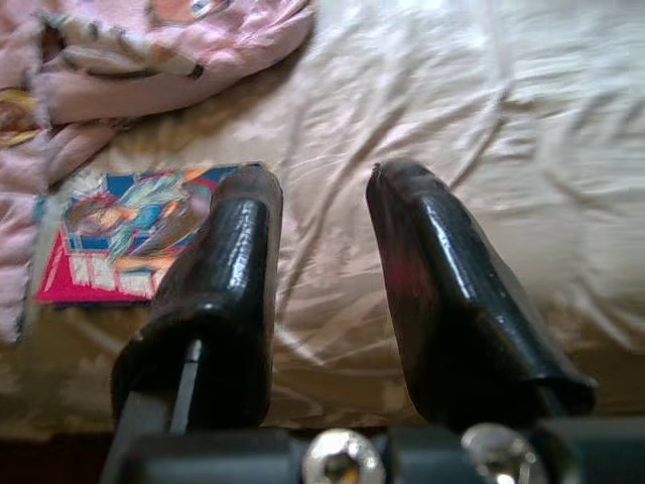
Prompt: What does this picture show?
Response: Two shiny black gripper fingers reach over a wrinkled cream-coloured sheet, with a colourful flat book or booklet and a pink patterned cloth on the left.

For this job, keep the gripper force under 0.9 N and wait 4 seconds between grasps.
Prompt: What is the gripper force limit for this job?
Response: Under 0.9 N.

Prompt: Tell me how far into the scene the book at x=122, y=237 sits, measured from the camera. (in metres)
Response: 0.389 m

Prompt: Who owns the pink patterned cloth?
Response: The photo can't tell me who owns it.

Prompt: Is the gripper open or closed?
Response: The gripper is open.

